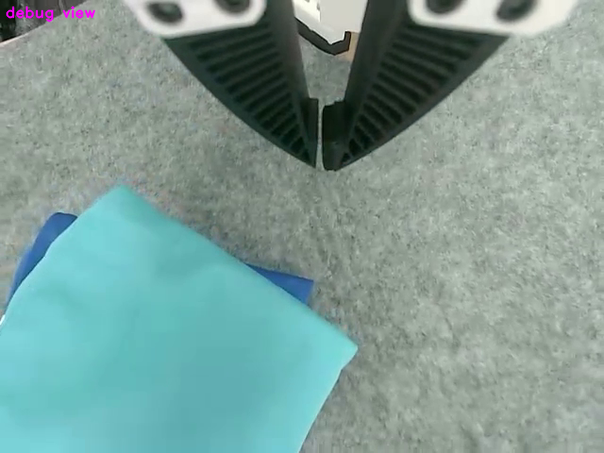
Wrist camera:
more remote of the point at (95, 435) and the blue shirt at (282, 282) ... The blue shirt at (282, 282)
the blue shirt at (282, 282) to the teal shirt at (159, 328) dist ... 0.065 metres
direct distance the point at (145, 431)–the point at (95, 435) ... 0.021 metres
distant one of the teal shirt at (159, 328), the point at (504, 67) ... The point at (504, 67)
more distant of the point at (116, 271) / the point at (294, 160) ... The point at (294, 160)
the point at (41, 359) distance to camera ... 0.184 metres
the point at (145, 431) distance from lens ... 0.180 metres
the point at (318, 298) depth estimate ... 0.246 metres
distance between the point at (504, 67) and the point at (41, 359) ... 0.297 metres
